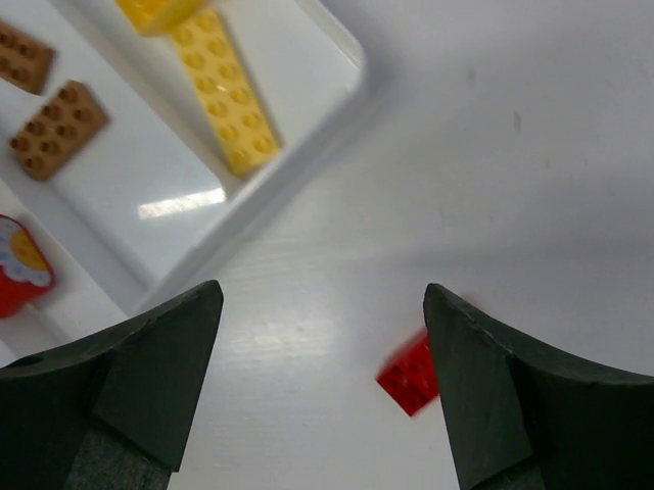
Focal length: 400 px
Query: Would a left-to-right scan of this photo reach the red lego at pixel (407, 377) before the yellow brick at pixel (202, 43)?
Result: no
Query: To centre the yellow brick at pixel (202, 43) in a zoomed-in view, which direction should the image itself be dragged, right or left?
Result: right
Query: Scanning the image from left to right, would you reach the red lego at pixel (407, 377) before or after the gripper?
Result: after
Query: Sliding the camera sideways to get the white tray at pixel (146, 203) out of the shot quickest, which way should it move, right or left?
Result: right
